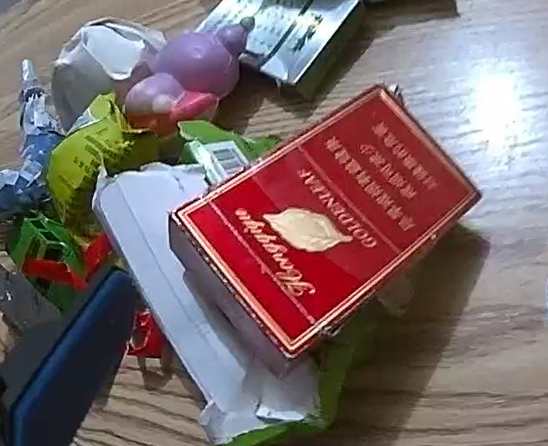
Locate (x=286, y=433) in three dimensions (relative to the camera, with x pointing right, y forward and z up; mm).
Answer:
(2, 145, -64)

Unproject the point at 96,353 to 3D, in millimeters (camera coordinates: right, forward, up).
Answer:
(-38, 102, -29)

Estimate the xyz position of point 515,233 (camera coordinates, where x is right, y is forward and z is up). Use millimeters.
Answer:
(86, 168, -6)

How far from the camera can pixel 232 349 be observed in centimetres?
16.3

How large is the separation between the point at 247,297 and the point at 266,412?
0.129 ft

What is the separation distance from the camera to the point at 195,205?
0.486 feet

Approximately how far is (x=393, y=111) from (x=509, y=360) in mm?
95

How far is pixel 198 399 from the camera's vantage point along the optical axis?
20.0cm

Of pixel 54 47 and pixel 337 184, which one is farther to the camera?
pixel 54 47

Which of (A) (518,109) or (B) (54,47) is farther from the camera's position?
(B) (54,47)

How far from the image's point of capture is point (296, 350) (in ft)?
0.428

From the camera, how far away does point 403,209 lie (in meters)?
0.155

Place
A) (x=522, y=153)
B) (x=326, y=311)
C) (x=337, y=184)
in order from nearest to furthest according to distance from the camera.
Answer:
(x=326, y=311), (x=337, y=184), (x=522, y=153)

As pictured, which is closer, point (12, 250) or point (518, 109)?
point (518, 109)

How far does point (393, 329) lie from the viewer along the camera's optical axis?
0.176m

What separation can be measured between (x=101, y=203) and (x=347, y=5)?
14.9 centimetres

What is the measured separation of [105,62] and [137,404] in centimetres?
17.9

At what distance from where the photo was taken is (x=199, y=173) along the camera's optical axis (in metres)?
0.187

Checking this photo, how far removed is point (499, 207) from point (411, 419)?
3.28 inches

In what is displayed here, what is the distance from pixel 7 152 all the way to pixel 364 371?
0.327 meters

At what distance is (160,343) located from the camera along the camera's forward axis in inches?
8.20

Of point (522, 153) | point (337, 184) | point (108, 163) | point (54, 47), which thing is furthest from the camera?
point (54, 47)

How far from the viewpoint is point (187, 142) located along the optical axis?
201mm
